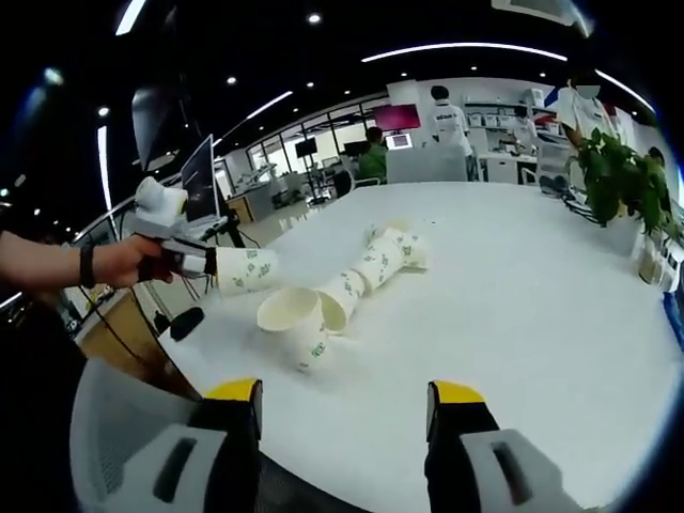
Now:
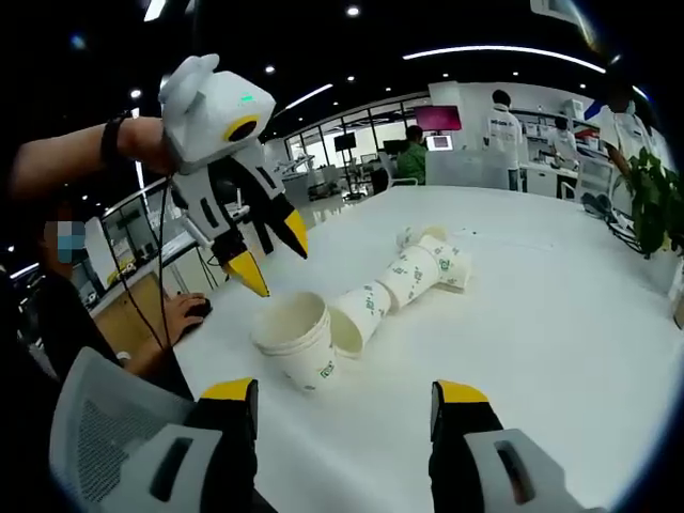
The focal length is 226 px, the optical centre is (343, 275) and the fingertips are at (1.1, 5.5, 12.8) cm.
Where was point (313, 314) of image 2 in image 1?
[307, 302]
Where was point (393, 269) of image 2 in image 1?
[364, 258]
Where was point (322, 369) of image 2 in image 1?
[313, 349]
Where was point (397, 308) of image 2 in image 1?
[370, 290]
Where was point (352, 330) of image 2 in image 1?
[336, 310]
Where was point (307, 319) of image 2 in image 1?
[302, 306]
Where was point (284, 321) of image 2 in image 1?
[284, 308]
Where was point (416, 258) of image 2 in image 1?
[382, 247]
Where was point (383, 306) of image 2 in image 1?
[358, 289]
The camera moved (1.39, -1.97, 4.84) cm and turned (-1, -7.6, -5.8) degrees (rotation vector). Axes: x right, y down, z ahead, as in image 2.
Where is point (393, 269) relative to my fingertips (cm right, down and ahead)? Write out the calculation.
Match in image 1: (364, 258)
Lens distortion: small
Without the rotation = (364, 258) rotated by (1, 7.6, 5.8) degrees = (397, 257)
Disparity in y = 257 - 269 = -12 px
Pixels from centre = 257 - 275 = -18 px
Depth = (focal length * move down - pixels from centre * move ahead) / disparity = (226 * (-1.97) - (-18) * 4.84) / (-12) = (-445.22 - (-87.12)) / (-12) = -358.1 / (-12) = 29.8 cm
Right of the camera: about 6.8 cm
Down from the camera: about -0.7 cm
Offset = (right, down, depth) - fingertips = (6.8, -0.7, 29.8) - (1.1, 5.5, 12.8) = (5.7, -6.2, 17.0) cm
Is that point where the fingertips would close? no
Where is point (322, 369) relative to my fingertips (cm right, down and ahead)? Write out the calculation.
Match in image 1: (313, 349)
Lens distortion: too large to triangulate
Depth by eye: about 20.1 cm
Right of the camera: about -2.0 cm
Down from the camera: about 9.0 cm
Offset = (right, down, depth) - fingertips = (-2.0, 9.0, 20.1) - (1.1, 5.5, 12.8) = (-3.1, 3.5, 7.3) cm
Is that point where the fingertips would close? no
